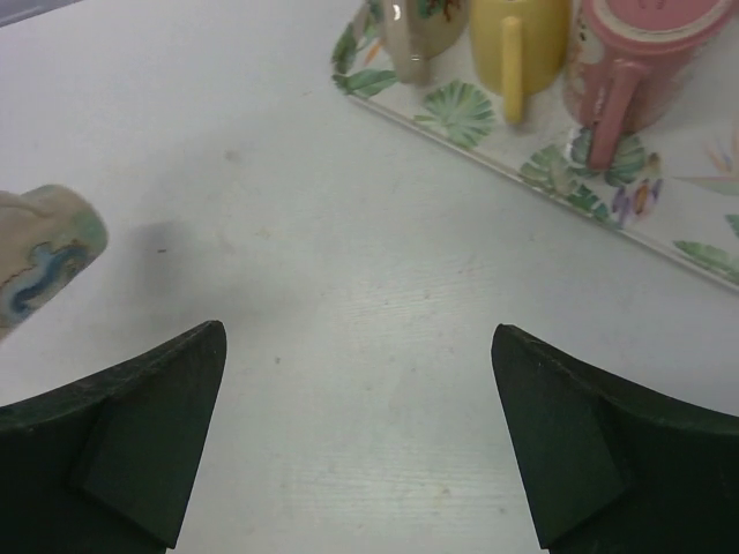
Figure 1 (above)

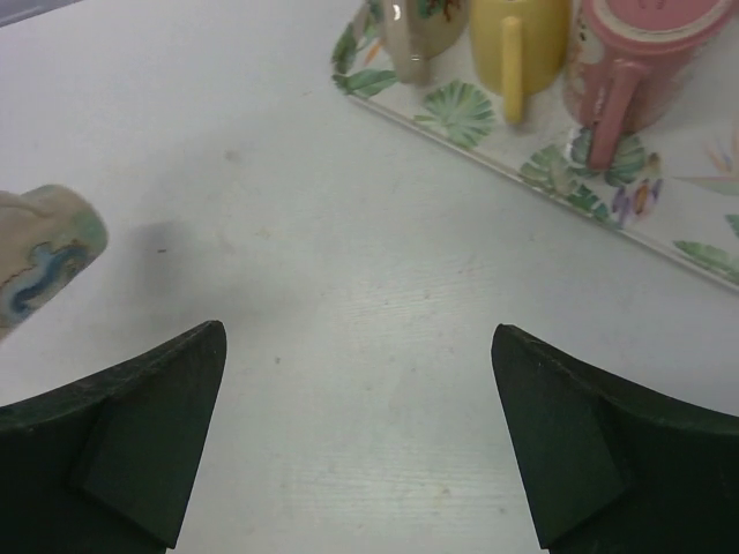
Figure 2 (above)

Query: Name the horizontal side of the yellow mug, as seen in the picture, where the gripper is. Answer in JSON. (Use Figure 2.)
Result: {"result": "left"}
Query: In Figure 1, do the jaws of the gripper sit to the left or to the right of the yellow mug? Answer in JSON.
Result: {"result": "left"}
